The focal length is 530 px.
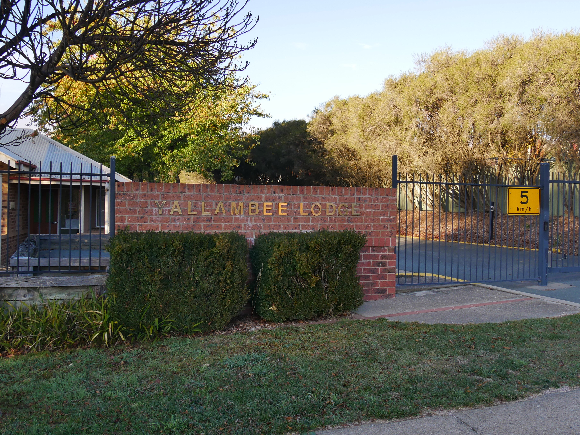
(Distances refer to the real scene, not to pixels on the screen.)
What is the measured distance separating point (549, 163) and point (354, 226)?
163 inches

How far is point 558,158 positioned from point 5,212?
17.5 m

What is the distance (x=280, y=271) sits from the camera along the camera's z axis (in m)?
6.80

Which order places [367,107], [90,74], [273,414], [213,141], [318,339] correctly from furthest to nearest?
[367,107]
[213,141]
[318,339]
[90,74]
[273,414]

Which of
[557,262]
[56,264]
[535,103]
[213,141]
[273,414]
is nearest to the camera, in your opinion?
[273,414]

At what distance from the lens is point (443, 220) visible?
971 inches

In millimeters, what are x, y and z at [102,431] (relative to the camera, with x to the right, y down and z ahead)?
(-1291, 1471, 3690)

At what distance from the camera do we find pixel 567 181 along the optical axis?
10.6 meters

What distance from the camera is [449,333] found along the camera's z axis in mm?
6242

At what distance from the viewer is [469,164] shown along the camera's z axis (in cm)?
2225

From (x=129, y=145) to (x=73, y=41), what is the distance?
18633mm

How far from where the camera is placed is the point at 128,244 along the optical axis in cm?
608

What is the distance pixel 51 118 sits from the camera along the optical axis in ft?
21.7

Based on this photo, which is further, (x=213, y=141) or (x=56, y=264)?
(x=213, y=141)

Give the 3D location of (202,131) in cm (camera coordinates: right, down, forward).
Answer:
(-375, -369, 2264)

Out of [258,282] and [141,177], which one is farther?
[141,177]

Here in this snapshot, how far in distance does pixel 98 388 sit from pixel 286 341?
2139 mm

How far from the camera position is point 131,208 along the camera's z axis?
7.10 m

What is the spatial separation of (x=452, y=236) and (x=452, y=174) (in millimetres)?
6380

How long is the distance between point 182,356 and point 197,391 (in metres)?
1.09

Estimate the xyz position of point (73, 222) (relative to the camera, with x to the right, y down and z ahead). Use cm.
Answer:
(-811, 17, 1998)

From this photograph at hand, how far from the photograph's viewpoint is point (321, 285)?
701 cm
